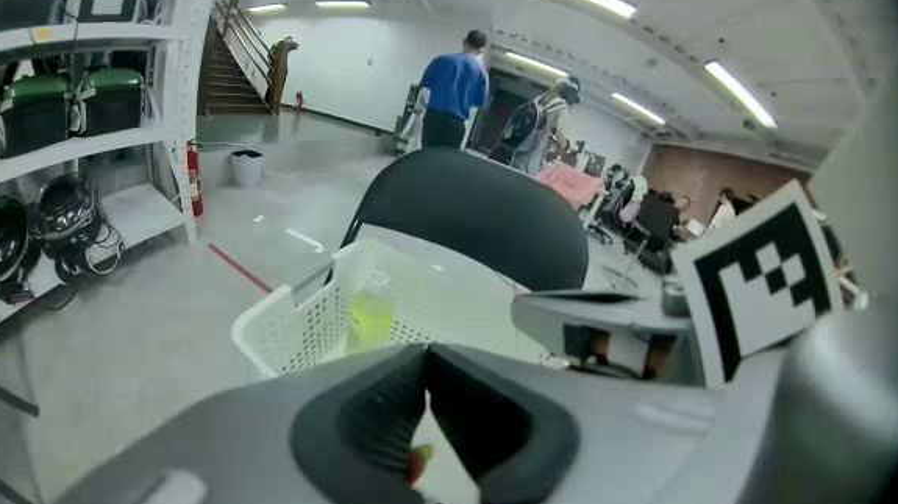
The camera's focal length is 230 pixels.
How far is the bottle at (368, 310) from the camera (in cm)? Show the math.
Actual size ≈ 5.8 cm
Edge pixels: (350, 309), (393, 313)
Size in pixels = √((393 - 350)² + (313 - 309)²) = 43 px
Distance from the camera = focal length × actual size / size in pixels = 230 × 5.8 / 43 = 31.0 cm
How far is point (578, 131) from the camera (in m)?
4.59
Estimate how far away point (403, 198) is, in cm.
43.4
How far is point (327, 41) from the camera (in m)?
3.78
